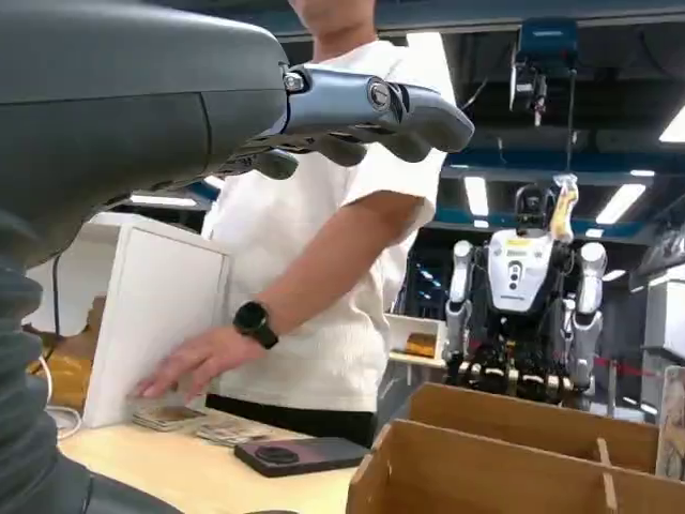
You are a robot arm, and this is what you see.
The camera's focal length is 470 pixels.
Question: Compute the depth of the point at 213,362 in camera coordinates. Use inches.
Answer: Approx. 22 in

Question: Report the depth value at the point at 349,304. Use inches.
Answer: Approx. 27 in

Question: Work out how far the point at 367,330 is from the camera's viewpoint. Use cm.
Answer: Approx. 70 cm

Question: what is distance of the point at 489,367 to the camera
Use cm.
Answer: Approx. 177 cm

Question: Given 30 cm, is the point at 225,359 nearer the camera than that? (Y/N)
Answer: N

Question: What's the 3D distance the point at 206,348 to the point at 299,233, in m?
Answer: Approx. 0.21 m

